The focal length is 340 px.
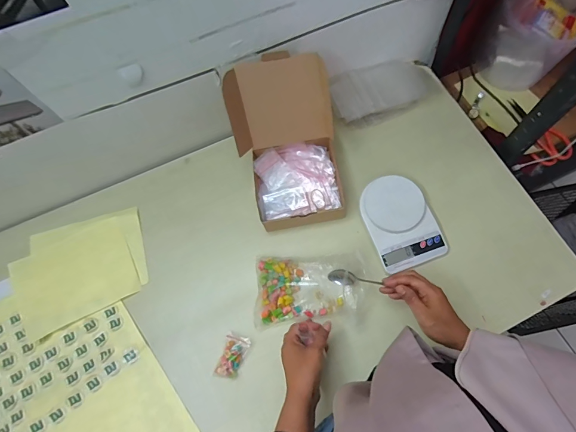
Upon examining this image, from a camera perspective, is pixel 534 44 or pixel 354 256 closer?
pixel 354 256

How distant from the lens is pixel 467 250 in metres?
0.722

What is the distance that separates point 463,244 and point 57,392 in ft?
2.692

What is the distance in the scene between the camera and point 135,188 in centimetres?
74.6

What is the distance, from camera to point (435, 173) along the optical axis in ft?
2.478

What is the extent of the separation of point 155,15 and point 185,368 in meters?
0.558

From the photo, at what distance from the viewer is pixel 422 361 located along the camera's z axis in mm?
332

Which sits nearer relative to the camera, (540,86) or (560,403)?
(560,403)

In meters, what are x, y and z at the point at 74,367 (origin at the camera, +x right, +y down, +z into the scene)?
(-0.370, 0.264, 0.642)

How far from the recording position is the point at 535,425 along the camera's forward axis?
0.687 ft

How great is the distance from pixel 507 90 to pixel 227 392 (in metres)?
0.934

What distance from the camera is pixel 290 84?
2.059 feet

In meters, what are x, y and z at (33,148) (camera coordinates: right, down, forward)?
(-0.403, -0.109, 0.594)

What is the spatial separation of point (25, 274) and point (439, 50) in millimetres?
988

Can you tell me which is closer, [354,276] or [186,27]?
[186,27]

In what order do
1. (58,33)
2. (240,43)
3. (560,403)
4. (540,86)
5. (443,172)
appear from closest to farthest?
(560,403) → (58,33) → (240,43) → (443,172) → (540,86)

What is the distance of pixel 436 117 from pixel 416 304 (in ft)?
1.487

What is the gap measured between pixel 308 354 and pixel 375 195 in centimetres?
31.6

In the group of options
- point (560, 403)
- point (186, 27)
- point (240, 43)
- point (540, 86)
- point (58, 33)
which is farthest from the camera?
point (540, 86)

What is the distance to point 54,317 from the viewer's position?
0.670m

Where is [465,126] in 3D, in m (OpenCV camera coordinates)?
(0.393, -0.197, 0.726)

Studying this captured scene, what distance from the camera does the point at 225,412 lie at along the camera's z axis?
59.3 cm

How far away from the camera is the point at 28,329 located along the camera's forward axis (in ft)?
2.209
